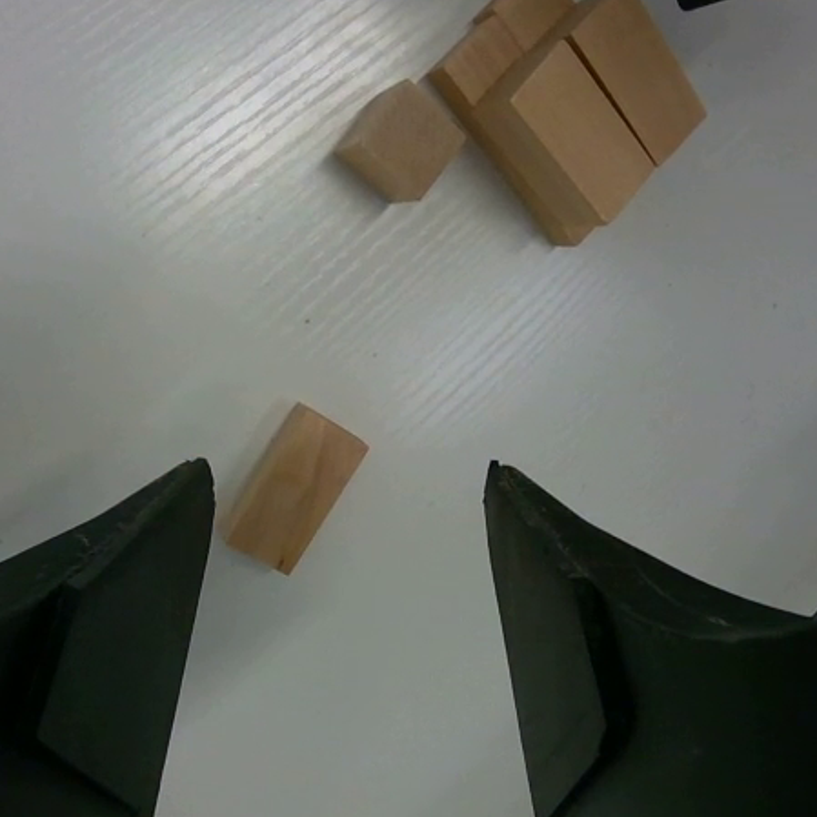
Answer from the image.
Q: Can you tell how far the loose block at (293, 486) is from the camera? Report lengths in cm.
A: 22.6 centimetres.
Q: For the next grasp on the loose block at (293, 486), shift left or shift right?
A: Left.
